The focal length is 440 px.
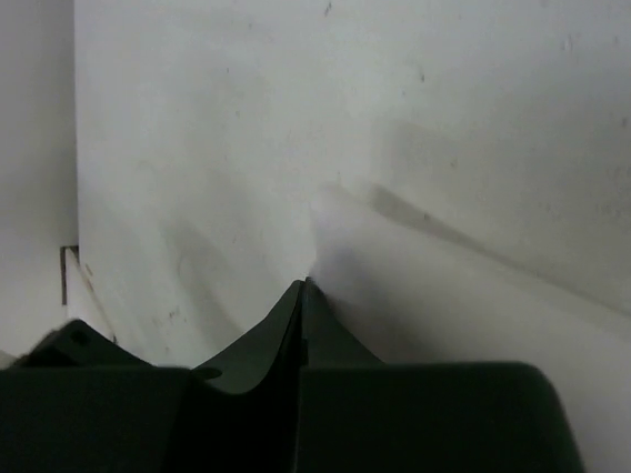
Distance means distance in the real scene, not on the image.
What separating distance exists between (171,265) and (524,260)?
25.6 centimetres

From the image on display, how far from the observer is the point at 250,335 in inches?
3.85

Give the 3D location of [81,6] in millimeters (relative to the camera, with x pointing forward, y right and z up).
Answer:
(412, -224, 220)

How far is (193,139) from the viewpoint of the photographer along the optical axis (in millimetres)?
263

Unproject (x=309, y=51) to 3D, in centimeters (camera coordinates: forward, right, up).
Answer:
(17.4, -0.2, 7.4)

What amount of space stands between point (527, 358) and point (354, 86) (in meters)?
0.105

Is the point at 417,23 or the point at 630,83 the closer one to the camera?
the point at 630,83

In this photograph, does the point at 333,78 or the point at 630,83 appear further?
the point at 333,78

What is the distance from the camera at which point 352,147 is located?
0.162 meters

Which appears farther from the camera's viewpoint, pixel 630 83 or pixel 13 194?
pixel 13 194

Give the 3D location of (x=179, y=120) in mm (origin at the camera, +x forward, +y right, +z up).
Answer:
(277, -86, 74)

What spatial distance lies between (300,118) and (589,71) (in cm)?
10.9

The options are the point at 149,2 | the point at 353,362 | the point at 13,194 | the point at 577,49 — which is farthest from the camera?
the point at 13,194

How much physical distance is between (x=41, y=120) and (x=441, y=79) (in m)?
0.549

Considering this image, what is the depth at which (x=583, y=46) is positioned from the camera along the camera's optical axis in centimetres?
10.0

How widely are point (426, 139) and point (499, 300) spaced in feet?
0.176

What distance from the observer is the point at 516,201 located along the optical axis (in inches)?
4.62

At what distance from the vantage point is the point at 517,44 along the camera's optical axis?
112 millimetres

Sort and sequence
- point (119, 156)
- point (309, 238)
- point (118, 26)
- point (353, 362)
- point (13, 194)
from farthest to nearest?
point (13, 194) > point (119, 156) > point (118, 26) > point (309, 238) > point (353, 362)

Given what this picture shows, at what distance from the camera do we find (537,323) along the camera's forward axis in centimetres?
11.7

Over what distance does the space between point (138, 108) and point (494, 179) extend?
0.291 m

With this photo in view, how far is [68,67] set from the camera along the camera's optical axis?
0.519 meters

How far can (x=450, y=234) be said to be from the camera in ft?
0.440
